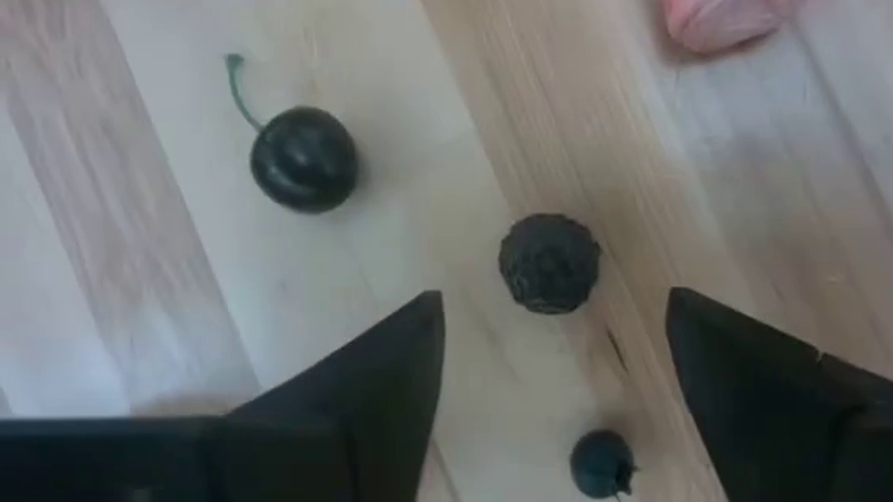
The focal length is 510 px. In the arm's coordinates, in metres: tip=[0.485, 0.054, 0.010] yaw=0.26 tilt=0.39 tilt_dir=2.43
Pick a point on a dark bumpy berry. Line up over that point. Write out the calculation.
Dark bumpy berry: at (550, 263)
Spot straight below the gripper: (559, 302)
Offset right in the picture ≈ -0.002 m
Offset up in the picture ≈ 0.009 m
Picture right, in the arm's axes = (cos(yaw), sin(yaw)) = (cos(0.26), sin(0.26)) = (0.966, 0.257)
Picture up, in the arm's axes = (-sin(yaw), cos(yaw)) = (-0.257, 0.966)
Move = offset right * picture right + offset up * picture up = -0.002 * (0.966, 0.257) + 0.009 * (-0.257, 0.966) = (-0.004, 0.008) m
Target = tip + move = (0.485, 0.054) + (-0.004, 0.008) = (0.481, 0.062) m
Distance to move = sqrt((-0.004)^2 + 0.008^2) = 0.009 m
Lined up before moving (within 0.02 m)? 0.009 < 0.02, so yes
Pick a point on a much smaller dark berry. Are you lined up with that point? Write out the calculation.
Much smaller dark berry: at (600, 463)
Spot straight below the gripper: (559, 302)
Offset right in the picture ≈ 0.010 m
Offset up in the picture ≈ -0.038 m
Picture right, in the arm's axes = (cos(yaw), sin(yaw)) = (cos(0.26), sin(0.26)) = (0.966, 0.257)
Picture up, in the arm's axes = (-sin(yaw), cos(yaw)) = (-0.257, 0.966)
Move = offset right * picture right + offset up * picture up = 0.010 * (0.966, 0.257) + (-0.038) * (-0.257, 0.966) = (0.019, -0.034) m
Target = tip + move = (0.485, 0.054) + (0.019, -0.034) = (0.504, 0.020) m
Distance to move = sqrt(0.019^2 + (-0.034)^2) = 0.039 m
Lined up (within 0.02 m)? 0.039 >= 0.02, so no
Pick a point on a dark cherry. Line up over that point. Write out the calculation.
Dark cherry: at (303, 157)
Spot straight below the gripper: (559, 302)
Offset right in the picture ≈ -0.060 m
Offset up in the picture ≈ 0.032 m
Picture right, in the arm's axes = (cos(yaw), sin(yaw)) = (cos(0.26), sin(0.26)) = (0.966, 0.257)
Picture up, in the arm's axes = (-sin(yaw), cos(yaw)) = (-0.257, 0.966)
Move = offset right * picture right + offset up * picture up = -0.060 * (0.966, 0.257) + 0.032 * (-0.257, 0.966) = (-0.066, 0.015) m
Target = tip + move = (0.485, 0.054) + (-0.066, 0.015) = (0.419, 0.069) m
Distance to move = sqrt((-0.066)^2 + 0.015^2) = 0.068 m
Lined up before moving (within 0.02 m)? 0.068 >= 0.02, so no
